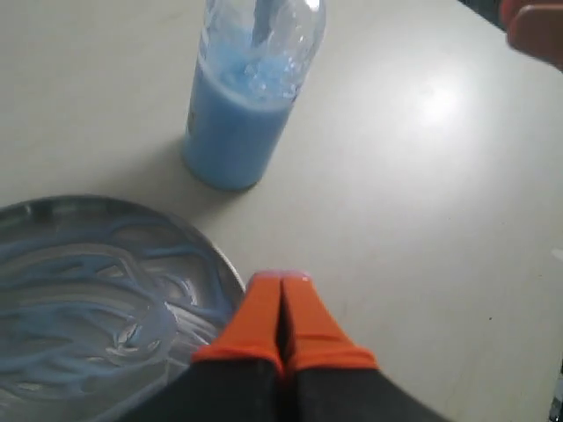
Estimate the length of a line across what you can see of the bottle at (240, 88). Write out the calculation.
Real size: about 8.1 cm
Edges: (192, 81), (296, 98)
Size in pixels = sqrt((296 - 192)^2 + (98 - 81)^2) = 105 px
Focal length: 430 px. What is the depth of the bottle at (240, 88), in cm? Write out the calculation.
Depth = focal length * real size / size in pixels = 430 * 8.1 / 105 = 33.2 cm
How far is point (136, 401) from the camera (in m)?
0.30
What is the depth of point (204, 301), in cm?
35.6
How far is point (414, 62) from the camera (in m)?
0.63
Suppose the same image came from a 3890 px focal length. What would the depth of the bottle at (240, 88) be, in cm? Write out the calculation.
Depth = focal length * real size / size in pixels = 3890 * 8.1 / 105 = 300.1 cm
